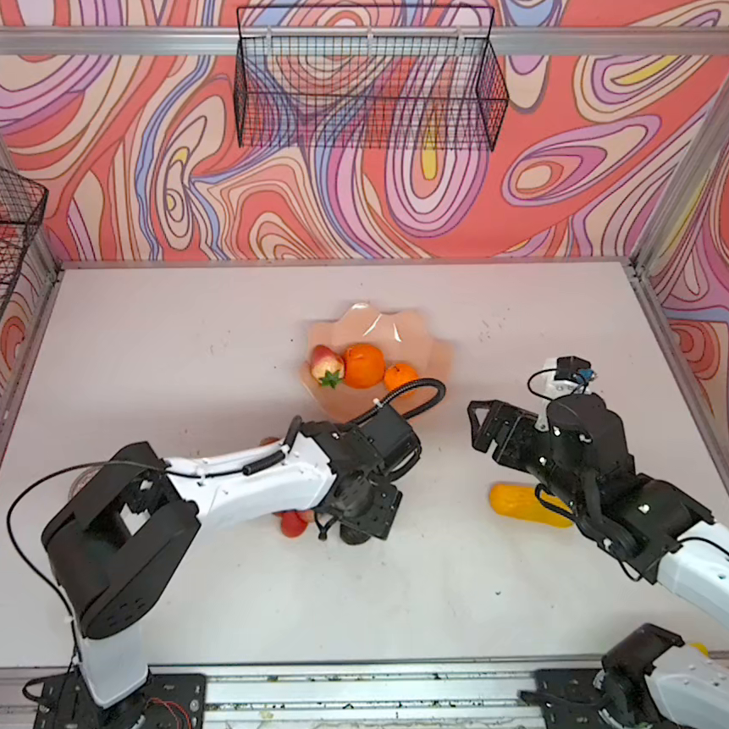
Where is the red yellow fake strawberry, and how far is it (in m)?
(325, 366), 0.990 m
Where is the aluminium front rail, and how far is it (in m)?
(422, 707), 0.760 m
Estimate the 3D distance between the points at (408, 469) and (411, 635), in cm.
22.3
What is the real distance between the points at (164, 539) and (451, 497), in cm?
57.0
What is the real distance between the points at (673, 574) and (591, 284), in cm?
78.2
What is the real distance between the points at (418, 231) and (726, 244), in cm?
52.2
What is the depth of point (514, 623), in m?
0.824
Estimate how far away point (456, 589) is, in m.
0.843
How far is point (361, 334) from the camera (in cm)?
108.7
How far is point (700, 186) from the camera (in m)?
1.111
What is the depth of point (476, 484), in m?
0.934
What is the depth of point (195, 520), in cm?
46.7
